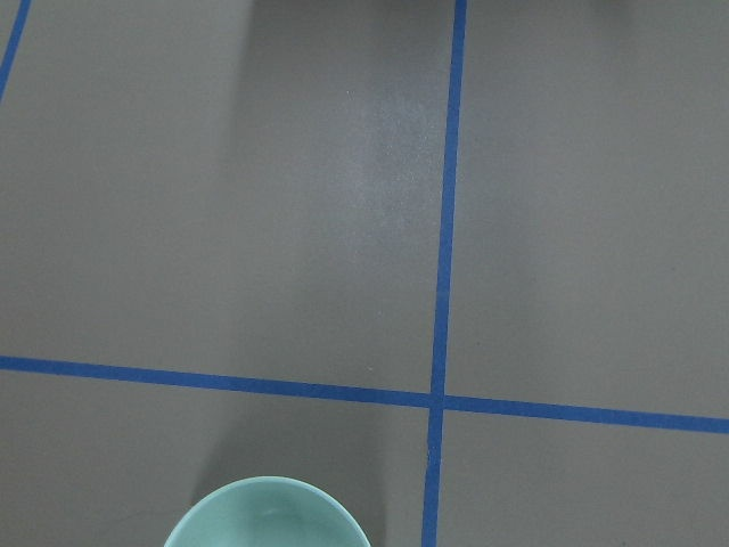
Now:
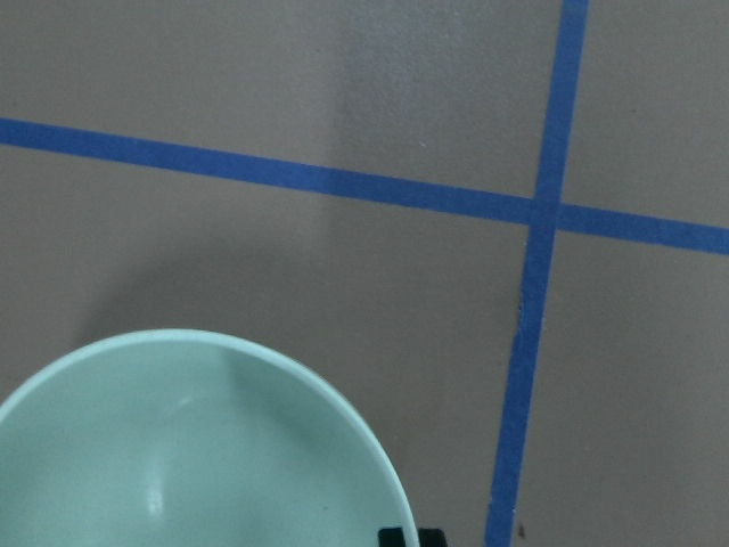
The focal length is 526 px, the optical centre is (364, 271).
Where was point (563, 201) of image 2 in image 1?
[446, 393]
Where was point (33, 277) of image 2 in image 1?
[168, 454]
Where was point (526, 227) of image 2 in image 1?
[427, 409]
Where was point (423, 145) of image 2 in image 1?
[370, 369]
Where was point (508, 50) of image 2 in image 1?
[410, 317]
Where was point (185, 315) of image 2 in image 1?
[248, 470]
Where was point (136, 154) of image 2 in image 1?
[222, 384]
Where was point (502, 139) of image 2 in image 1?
[411, 363]
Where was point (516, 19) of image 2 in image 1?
[412, 301]
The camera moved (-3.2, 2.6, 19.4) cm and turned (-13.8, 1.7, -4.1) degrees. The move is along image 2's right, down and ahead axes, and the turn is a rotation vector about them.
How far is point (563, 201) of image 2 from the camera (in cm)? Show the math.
In image 1: (446, 393)
Lens distortion: small
Corrected for the turn = (446, 393) rotated by (13.8, -1.7, 4.1) degrees = (424, 269)
Parallax in x = 424 − 563 = -139 px
Pixels from centre = 424 − 364 = 60 px
Depth = (focal length × move right − pixels from centre × move ahead) / parallax = (526 × (-3.2) − 60 × 19.4) / (-139) = (-1683.2 − 1164) / (-139) = -2847.2 / (-139) = 20.5 cm
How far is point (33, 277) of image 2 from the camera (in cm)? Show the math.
In image 1: (168, 454)
Lens distortion: small
Corrected for the turn = (168, 454) rotated by (13.8, -1.7, 4.1) degrees = (152, 308)
Parallax in x = 152 − 33 = 119 px
Pixels from centre = 152 − 364 = -212 px
Depth = (focal length × move right − pixels from centre × move ahead) / parallax = (526 × (-3.2) − (-212) × 19.4) / 119 = (-1683.2 − (-4112.8)) / 119 = 2429.6 / 119 = 20.4 cm
